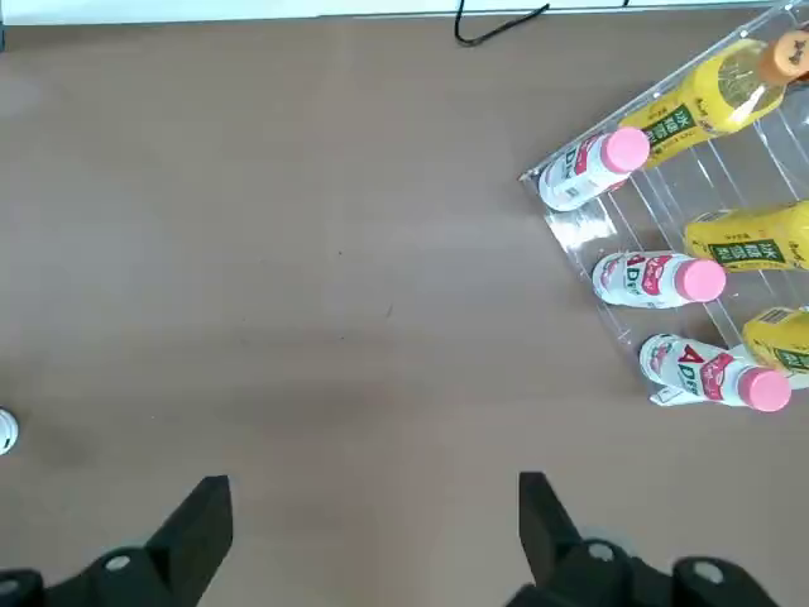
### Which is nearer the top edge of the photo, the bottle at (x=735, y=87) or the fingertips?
the bottle at (x=735, y=87)

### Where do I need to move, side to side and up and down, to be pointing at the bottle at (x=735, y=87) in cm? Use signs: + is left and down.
(-25.4, -19.3)

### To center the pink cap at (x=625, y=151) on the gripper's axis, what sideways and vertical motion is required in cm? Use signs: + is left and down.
(-20.4, -16.0)

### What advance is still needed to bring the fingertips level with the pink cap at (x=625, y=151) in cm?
30.2

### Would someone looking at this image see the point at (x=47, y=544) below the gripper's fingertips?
yes

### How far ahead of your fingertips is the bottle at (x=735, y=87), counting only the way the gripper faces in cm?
23.3

